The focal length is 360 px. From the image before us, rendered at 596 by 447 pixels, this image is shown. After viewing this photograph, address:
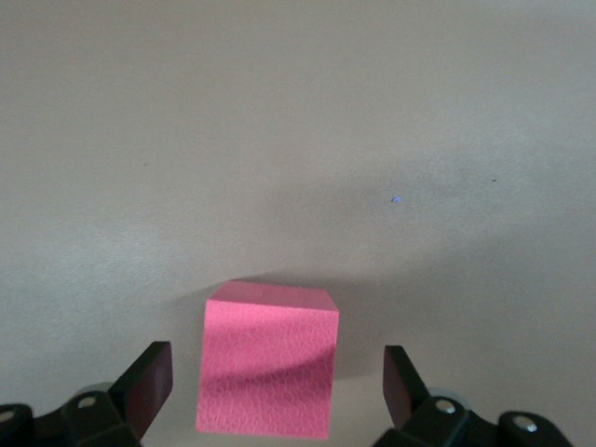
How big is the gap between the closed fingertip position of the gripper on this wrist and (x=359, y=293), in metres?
0.08

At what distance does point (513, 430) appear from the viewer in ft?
0.31

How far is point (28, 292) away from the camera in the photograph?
211 millimetres

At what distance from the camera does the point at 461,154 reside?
229mm

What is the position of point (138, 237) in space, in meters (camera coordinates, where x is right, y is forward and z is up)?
(-0.097, 0.215, -0.006)

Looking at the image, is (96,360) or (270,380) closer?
(270,380)

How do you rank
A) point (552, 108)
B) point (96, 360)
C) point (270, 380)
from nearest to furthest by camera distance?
point (270, 380)
point (96, 360)
point (552, 108)

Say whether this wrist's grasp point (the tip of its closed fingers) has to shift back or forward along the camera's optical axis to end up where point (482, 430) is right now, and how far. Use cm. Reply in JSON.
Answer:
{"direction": "back", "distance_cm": 6.3}

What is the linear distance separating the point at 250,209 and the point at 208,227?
1.10 inches

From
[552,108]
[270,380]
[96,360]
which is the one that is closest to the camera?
[270,380]

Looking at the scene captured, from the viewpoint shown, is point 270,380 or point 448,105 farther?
point 448,105

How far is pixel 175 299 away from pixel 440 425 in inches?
6.49

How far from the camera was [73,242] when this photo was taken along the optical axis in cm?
21.3

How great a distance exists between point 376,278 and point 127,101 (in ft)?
0.61

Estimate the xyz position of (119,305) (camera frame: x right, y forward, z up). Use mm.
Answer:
(-108, 214, -47)

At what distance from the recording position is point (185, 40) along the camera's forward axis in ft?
0.72

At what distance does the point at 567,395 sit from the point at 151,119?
0.31 m

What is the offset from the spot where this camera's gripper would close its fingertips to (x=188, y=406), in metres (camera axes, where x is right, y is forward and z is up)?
(-0.057, 0.052, -0.046)

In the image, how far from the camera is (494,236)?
229mm

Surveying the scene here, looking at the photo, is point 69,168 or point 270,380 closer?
point 270,380

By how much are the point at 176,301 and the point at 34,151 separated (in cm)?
12.2

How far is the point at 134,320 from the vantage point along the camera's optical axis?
215mm

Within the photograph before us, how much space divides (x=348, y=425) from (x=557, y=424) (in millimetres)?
135

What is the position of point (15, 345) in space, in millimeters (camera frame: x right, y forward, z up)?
(-167, 210, -69)

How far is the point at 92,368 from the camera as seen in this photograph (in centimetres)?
21.3

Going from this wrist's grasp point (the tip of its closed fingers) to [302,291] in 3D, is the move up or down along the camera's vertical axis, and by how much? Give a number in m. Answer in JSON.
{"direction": "up", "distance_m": 0.026}

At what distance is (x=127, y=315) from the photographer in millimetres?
214
